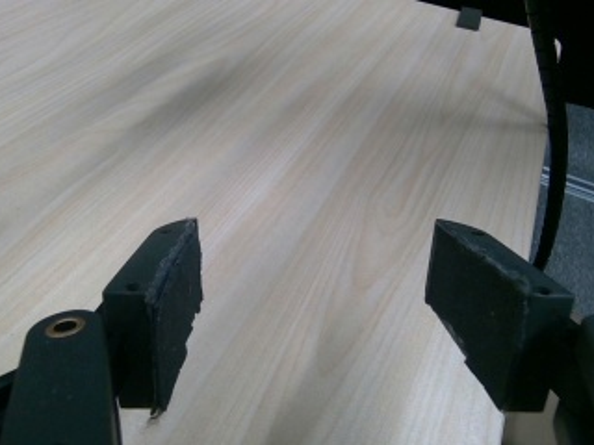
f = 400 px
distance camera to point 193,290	9 cm
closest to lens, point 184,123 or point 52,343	point 52,343
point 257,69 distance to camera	31 cm
